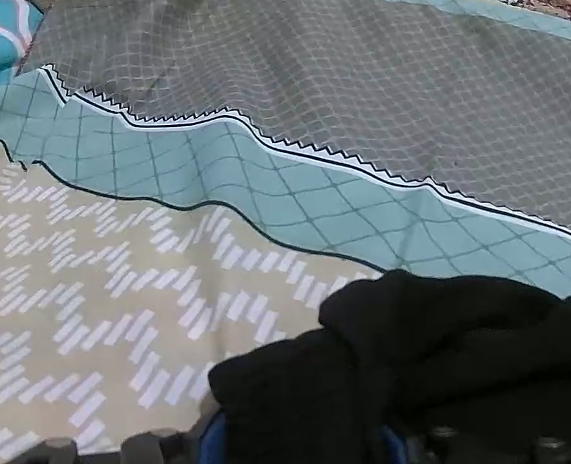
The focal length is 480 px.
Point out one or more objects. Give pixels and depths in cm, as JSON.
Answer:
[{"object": "patchwork bedspread", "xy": [32, 309], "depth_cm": 19.2}]

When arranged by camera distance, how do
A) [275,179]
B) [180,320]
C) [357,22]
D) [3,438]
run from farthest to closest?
[357,22] → [275,179] → [180,320] → [3,438]

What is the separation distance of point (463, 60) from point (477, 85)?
0.096ft

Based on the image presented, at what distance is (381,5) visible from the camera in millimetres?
404

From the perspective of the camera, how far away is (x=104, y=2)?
0.425 m

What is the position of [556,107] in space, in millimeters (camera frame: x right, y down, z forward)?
(213, -106, 331)

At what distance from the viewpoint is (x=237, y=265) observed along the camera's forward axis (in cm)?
22.2

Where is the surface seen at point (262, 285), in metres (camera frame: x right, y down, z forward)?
(-0.010, 0.024, 0.211)

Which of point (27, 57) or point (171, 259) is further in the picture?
point (27, 57)

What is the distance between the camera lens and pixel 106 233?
0.788 ft

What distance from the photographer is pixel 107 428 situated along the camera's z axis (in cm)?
14.5

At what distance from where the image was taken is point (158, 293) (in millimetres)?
204

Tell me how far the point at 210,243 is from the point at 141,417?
0.103 meters

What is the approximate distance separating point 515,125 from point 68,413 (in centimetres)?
34.1

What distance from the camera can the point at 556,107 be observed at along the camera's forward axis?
0.331 m

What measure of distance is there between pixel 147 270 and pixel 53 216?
8.3cm

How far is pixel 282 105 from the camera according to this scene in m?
0.355

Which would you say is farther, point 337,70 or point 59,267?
point 337,70
